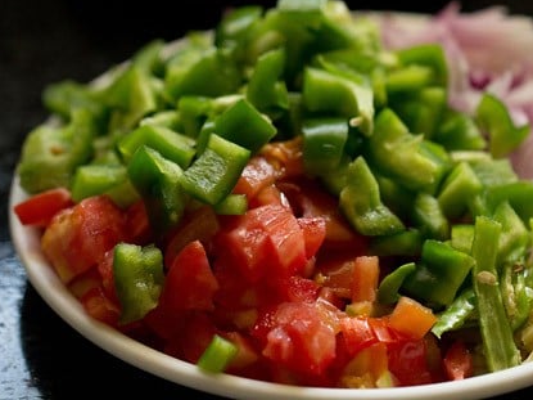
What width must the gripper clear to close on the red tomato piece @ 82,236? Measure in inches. 1.0 inches
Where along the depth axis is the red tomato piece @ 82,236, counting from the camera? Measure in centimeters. 46.4 centimeters
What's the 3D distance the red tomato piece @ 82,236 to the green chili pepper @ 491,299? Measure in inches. 4.6 inches
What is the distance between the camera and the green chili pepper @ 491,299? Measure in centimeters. 45.5 centimeters
